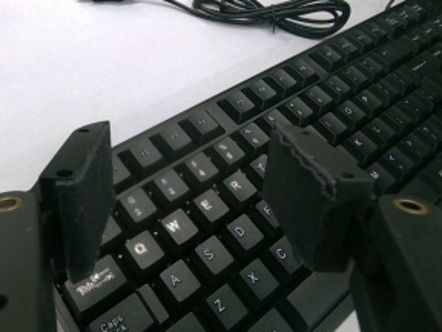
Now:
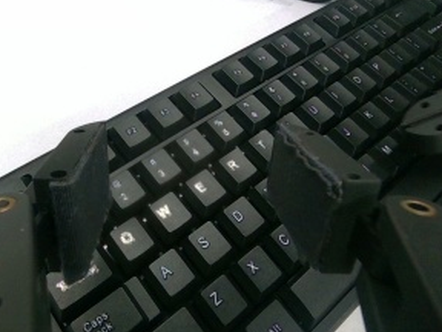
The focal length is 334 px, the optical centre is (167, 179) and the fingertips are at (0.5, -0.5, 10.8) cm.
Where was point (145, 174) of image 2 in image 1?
[156, 191]
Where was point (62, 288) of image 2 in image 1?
[81, 292]
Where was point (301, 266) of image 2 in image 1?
[296, 279]
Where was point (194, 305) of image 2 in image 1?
[199, 310]
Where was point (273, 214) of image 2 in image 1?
[272, 231]
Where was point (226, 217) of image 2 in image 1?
[229, 232]
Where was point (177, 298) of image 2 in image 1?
[185, 304]
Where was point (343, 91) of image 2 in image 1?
[335, 121]
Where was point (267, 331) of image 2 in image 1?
out of view
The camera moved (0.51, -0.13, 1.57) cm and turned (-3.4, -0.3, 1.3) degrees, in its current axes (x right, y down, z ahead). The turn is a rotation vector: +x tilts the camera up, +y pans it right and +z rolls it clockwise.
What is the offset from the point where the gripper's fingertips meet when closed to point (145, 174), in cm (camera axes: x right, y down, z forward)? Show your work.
Same point in image 1: (156, 191)
Lens distortion: small
With the camera's turn undone = (156, 191) rotated by (3.4, 0.3, -1.3) degrees = (158, 171)
Disparity in x = 158 - 145 = 13 px
Pixels from centre = 158 - 167 = -9 px
Depth = (focal length · move right - pixels from centre · move ahead) / disparity = (334 · 0.51 - (-9) · 1.57) / 13 = (170.34 - (-14.13)) / 13 = 184.47 / 13 = 14.2 cm
Right of the camera = (x - centre x) · depth / focal length = (145 - 167) · 14.2 / 334 = -0.9 cm
Down from the camera = (y - centre y) · depth / focal length = (174 - 179) · 14.2 / 334 = -0.2 cm
Offset = (right, down, depth) - fingertips = (-0.9, -0.2, 14.2) - (0.5, -0.5, 10.8) = (-1.4, 0.3, 3.4) cm
Between the fingers? no
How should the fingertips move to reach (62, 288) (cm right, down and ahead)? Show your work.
Same point in image 1: (81, 292)
Lens distortion: small
With the camera's turn undone = (81, 292) rotated by (3.4, 0.3, -1.3) degrees = (87, 272)
Disparity in x = 87 - 62 = 25 px
Pixels from centre = 87 - 167 = -80 px
Depth = (focal length · move right - pixels from centre · move ahead) / disparity = (334 · 0.51 - (-80) · 1.57) / 25 = (170.34 - (-125.6)) / 25 = 295.94 / 25 = 11.8 cm
Right of the camera = (x - centre x) · depth / focal length = (62 - 167) · 11.8 / 334 = -3.7 cm
Down from the camera = (y - centre y) · depth / focal length = (288 - 179) · 11.8 / 334 = 3.9 cm
Offset = (right, down, depth) - fingertips = (-3.7, 3.9, 11.8) - (0.5, -0.5, 10.8) = (-4.2, 4.4, 1.0) cm
Between the fingers? no
